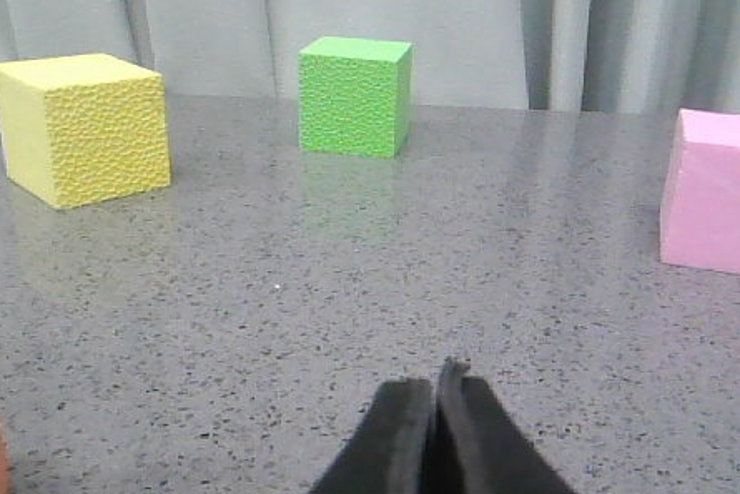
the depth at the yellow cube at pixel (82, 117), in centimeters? around 39.2 centimeters
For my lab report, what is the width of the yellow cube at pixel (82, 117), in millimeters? around 83 millimeters
